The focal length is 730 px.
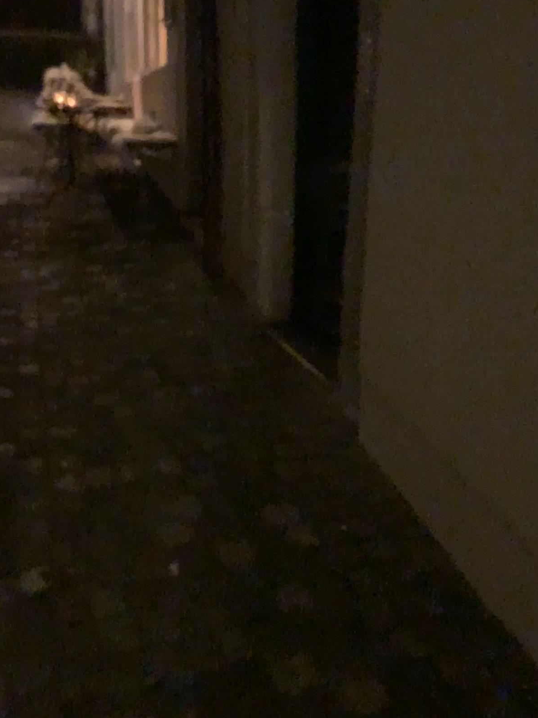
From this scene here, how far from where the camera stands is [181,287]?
13.4ft

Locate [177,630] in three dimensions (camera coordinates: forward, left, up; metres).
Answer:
(1.73, 0.21, -0.63)

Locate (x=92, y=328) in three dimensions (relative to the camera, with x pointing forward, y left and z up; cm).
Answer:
(348, 84, 15)

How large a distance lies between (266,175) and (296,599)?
2.16 metres

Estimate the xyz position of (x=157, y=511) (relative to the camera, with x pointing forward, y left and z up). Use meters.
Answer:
(2.16, 0.33, -0.45)

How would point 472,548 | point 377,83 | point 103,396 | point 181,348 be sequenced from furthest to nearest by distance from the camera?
1. point 181,348
2. point 103,396
3. point 377,83
4. point 472,548

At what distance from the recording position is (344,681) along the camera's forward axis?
1.62m

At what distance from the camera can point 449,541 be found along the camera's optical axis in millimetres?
1988

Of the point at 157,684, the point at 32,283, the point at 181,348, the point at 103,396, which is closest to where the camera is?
the point at 157,684

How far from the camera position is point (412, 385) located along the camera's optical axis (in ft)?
6.96

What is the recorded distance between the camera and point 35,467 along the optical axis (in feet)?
7.71

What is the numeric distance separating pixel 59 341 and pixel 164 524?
1.48 metres

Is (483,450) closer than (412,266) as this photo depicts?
Yes

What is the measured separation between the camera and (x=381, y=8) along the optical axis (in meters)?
2.13

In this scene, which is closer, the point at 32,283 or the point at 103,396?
the point at 103,396

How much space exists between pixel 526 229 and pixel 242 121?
246 centimetres

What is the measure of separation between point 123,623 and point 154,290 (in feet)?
8.13

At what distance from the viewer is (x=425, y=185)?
196 cm

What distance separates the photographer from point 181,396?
2.85m

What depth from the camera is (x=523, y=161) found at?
1.54m

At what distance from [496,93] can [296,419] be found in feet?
4.61

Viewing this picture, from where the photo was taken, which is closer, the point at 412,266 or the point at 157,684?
the point at 157,684

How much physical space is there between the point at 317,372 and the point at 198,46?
2.32m
